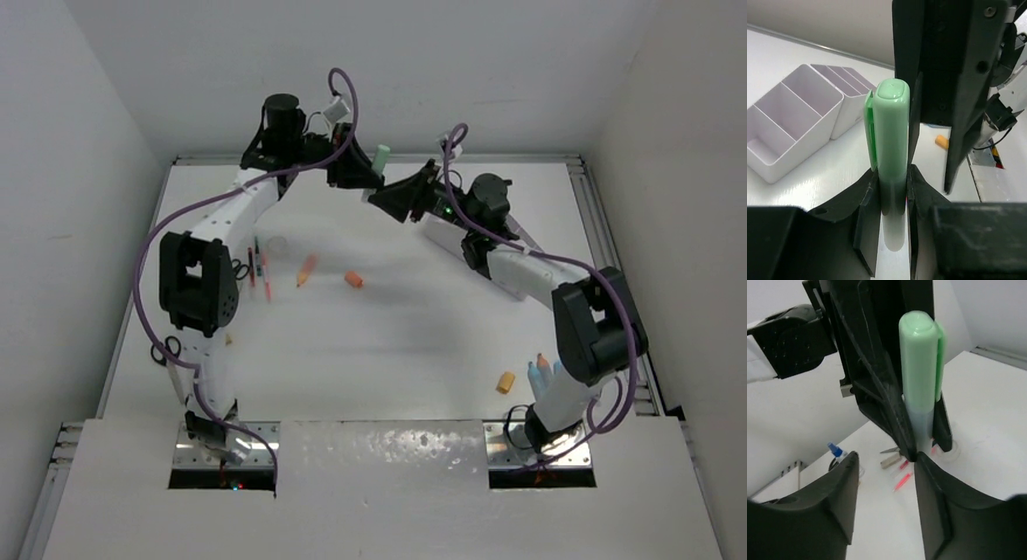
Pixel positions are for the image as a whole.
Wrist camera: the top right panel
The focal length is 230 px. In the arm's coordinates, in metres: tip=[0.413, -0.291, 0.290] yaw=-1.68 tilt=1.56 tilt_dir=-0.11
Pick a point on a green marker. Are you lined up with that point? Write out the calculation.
Green marker: at (892, 128)
Going straight down, the gripper lands at: (830, 258)
Error right in the picture: about -0.021 m (measured in the arm's xy plane; from this camera angle, the point appears right of the landing spot)
Error up in the picture: about -0.019 m (measured in the arm's xy plane; from this camera angle, the point appears above the landing spot)
Picture right, in the arm's axes = (cos(yaw), sin(yaw)) = (cos(-1.68), sin(-1.68)) = (-0.109, -0.994)
Picture up, in the arm's axes = (-sin(yaw), cos(yaw)) = (0.994, -0.109)
Move = error right * picture right + error up * picture up = -0.021 * (-0.109, -0.994) + (-0.019) * (0.994, -0.109) = (-0.017, 0.023) m
Goal = tip + move = (0.413, -0.291) + (-0.017, 0.023) = (0.396, -0.268) m
Length of the move = sqrt((-0.017)^2 + 0.023^2) = 0.029 m
Lined up (within 0.02 m)? 0.029 >= 0.02, so no
